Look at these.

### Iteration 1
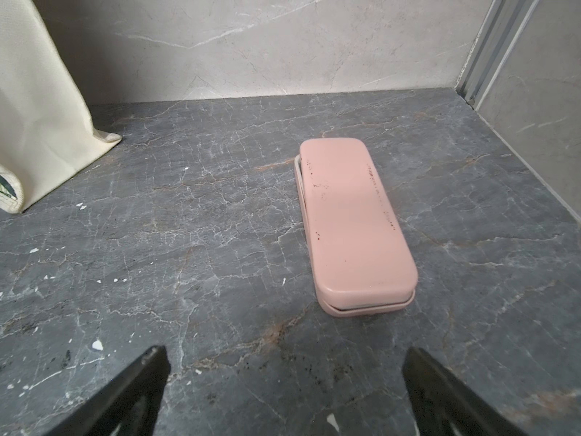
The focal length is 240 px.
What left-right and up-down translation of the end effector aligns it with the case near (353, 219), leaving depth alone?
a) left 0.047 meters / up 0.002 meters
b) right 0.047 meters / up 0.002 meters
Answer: b

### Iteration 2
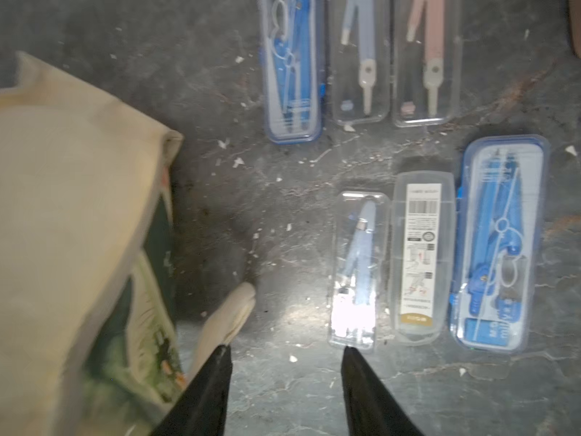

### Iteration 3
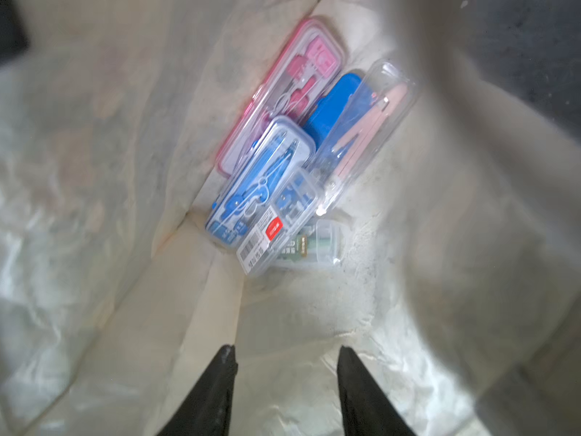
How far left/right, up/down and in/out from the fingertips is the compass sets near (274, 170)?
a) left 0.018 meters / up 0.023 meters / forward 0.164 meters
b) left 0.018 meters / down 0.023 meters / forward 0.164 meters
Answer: a
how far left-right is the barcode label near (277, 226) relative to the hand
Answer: left 0.015 meters

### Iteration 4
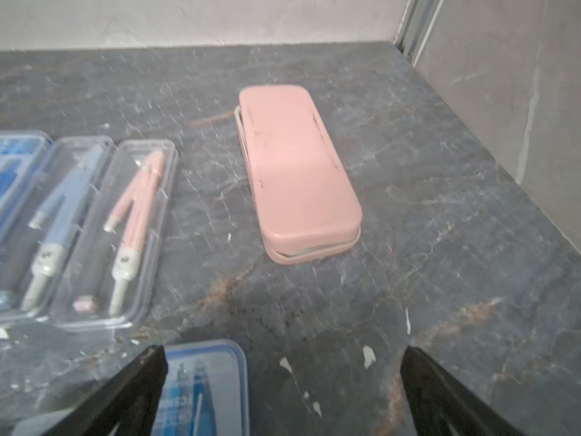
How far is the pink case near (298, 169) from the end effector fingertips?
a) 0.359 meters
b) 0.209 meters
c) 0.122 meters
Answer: c
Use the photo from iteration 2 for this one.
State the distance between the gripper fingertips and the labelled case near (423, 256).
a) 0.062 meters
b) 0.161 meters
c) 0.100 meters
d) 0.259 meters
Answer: b
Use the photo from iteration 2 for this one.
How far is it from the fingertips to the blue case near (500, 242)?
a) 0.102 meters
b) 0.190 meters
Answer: b
